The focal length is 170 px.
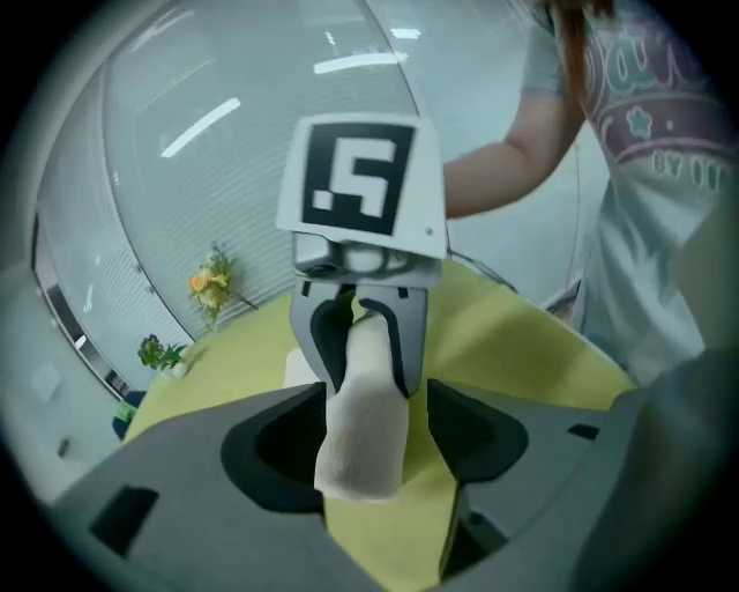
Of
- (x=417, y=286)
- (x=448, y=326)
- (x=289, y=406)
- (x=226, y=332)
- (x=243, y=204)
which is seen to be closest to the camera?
(x=289, y=406)

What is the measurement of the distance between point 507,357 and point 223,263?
67.3 cm

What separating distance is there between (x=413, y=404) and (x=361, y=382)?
6.6cm

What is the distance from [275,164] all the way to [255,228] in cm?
18.8

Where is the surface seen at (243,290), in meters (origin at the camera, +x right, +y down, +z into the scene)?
(-0.438, -0.018, 0.498)

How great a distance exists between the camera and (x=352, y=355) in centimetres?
15.6

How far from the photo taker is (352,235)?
0.321 ft

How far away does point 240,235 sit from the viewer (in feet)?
1.403

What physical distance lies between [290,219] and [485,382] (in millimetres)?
218

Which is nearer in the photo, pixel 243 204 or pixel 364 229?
pixel 364 229

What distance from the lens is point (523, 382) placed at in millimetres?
129

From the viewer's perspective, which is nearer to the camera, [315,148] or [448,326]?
[315,148]

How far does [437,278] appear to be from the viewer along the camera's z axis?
0.121 meters

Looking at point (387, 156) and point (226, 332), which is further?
point (226, 332)

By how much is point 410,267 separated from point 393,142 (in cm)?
7.9

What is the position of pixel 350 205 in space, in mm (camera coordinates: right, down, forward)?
(-14, -52, 92)

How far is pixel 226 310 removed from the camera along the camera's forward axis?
498 mm

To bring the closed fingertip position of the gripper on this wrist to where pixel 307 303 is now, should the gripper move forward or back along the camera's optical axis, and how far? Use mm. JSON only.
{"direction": "forward", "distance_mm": 30}

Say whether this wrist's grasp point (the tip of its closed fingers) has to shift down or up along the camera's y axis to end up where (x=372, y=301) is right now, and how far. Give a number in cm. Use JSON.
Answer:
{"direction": "up", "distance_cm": 5.0}

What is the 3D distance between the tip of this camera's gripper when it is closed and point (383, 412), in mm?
40

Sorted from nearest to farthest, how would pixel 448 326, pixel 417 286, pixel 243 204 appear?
pixel 417 286, pixel 448 326, pixel 243 204

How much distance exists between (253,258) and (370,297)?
51.4 centimetres

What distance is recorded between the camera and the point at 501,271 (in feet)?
2.237

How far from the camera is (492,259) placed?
64.1 cm

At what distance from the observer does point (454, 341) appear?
20.2cm

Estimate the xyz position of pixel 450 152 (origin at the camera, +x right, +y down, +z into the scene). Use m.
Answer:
(0.232, -0.443, 0.419)

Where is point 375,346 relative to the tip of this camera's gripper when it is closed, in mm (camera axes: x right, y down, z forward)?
(-7, -8, 44)
